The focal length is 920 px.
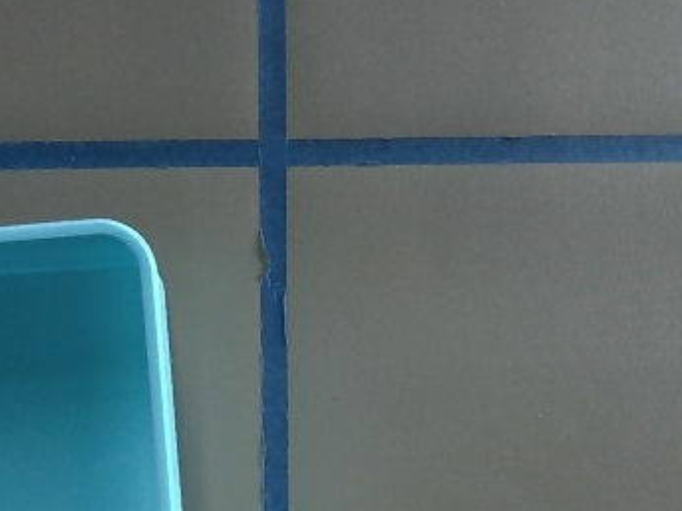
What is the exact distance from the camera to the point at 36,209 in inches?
13.48

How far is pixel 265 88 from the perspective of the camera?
1.150 feet

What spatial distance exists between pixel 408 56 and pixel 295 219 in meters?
0.074

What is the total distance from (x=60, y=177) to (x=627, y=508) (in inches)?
9.96

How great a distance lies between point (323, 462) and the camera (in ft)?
1.149

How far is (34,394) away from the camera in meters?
0.338

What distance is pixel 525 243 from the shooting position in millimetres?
358

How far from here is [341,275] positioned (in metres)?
0.352

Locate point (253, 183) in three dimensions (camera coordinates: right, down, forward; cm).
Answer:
(-3.3, -2.7, 35.0)

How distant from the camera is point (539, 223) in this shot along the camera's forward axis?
0.359 metres

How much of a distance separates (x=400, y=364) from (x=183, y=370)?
0.273ft

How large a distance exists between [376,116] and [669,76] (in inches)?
4.42

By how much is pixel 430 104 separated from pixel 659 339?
127mm

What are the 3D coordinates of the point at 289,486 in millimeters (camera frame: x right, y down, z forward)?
(-20, 89, 349)

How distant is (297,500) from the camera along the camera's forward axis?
13.74 inches

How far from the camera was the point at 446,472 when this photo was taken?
354mm

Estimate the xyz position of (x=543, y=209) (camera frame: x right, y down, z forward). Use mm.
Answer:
(77, -17, 359)

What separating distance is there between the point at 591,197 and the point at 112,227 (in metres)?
0.196
